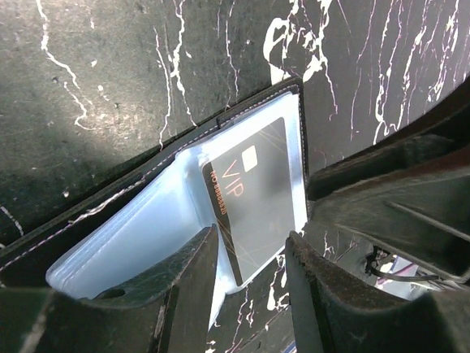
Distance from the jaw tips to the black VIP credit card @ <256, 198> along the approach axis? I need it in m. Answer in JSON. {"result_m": 0.025}
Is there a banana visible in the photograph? No, there is no banana visible in the photograph.
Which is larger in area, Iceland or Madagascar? Madagascar is larger in area than Iceland.
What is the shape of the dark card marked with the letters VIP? Rectangular.
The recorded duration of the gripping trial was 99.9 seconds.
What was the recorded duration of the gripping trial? 99.9 seconds.
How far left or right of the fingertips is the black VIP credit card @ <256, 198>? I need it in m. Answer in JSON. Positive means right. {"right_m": 0.003}
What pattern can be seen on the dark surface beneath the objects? The dark surface has irregular white veins resembling those of marble.
